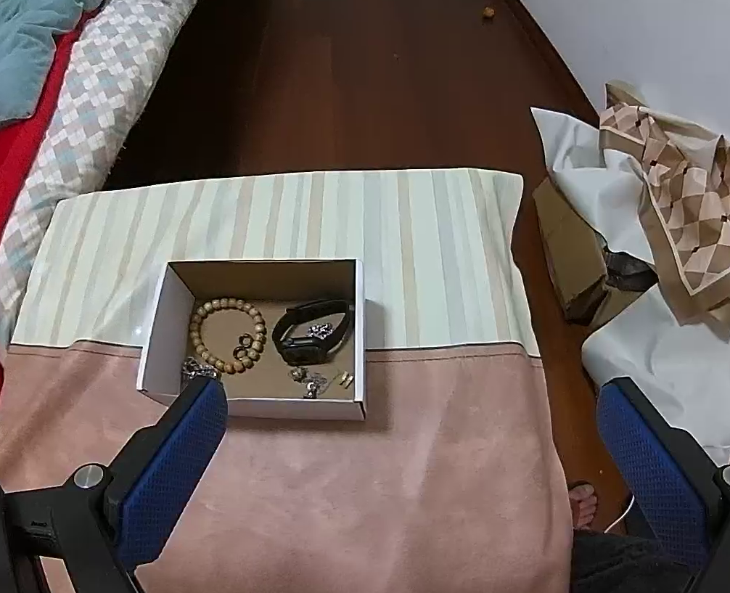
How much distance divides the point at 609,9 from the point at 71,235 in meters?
1.242

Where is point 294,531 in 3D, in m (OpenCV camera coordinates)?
(-0.062, 0.195, 0.332)

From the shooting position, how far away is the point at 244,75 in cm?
130.0

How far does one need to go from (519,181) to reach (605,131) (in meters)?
0.431

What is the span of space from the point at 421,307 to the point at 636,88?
875mm

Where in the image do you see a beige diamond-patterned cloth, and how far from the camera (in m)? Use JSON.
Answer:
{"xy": [683, 195], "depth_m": 0.626}

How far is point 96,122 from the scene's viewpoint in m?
0.573

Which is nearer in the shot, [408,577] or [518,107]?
[408,577]

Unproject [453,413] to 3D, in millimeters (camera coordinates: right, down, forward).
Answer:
(75, 102, 373)

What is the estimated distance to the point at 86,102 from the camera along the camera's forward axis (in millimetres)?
579

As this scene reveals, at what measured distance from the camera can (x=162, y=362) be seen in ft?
1.174

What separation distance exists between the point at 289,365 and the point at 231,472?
4.36 inches

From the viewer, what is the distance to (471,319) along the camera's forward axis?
0.412 meters

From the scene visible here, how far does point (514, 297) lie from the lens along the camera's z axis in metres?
0.428

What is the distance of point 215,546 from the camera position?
326 mm

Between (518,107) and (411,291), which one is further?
(518,107)

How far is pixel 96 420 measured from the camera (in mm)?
375
